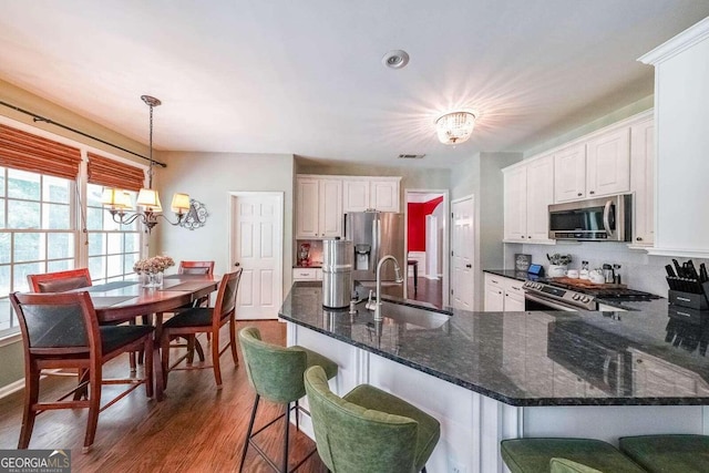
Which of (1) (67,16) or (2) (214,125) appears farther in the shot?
(2) (214,125)

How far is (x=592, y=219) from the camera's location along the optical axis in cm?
258

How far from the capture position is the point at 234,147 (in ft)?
13.4

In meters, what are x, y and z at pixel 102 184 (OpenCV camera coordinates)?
(-2.99, -0.62, 3.29)

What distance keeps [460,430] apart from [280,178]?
13.1 feet

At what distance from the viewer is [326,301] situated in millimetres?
1730

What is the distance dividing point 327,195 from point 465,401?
405 centimetres

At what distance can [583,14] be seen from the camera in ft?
5.15

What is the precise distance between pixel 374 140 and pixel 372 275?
6.74 ft

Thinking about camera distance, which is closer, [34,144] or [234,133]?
[34,144]

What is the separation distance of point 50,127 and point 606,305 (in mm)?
5173

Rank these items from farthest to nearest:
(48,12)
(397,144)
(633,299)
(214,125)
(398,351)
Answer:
(397,144) > (214,125) > (633,299) > (48,12) > (398,351)

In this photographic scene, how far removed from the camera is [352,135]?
11.5 ft

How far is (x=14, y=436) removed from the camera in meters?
1.81

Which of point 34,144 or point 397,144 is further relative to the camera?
point 397,144

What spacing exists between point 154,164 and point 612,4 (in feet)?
16.8

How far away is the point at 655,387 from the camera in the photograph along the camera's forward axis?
87 centimetres

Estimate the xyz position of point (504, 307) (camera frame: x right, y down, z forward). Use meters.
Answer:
(1.84, 0.87, 3.40)

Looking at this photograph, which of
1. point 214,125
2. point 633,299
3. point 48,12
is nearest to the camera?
point 48,12

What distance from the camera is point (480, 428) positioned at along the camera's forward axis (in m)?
1.01

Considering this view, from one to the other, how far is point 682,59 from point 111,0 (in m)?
3.18

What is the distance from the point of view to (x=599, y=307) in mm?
2209

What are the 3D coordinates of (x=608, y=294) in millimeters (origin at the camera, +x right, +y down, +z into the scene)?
(2107, 477, 2295)
